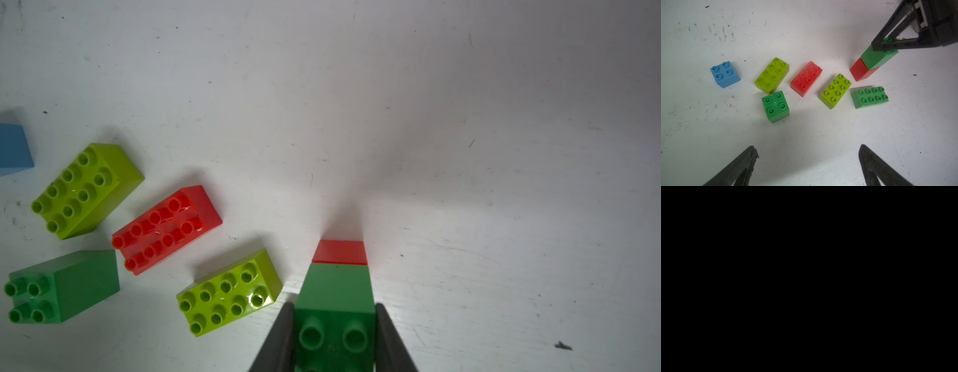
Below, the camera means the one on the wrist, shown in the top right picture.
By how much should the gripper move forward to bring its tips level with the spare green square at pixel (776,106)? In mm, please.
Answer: 62
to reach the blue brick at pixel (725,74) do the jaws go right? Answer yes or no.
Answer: no
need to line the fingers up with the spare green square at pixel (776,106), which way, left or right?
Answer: left
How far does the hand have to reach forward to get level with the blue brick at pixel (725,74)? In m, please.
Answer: 0.108
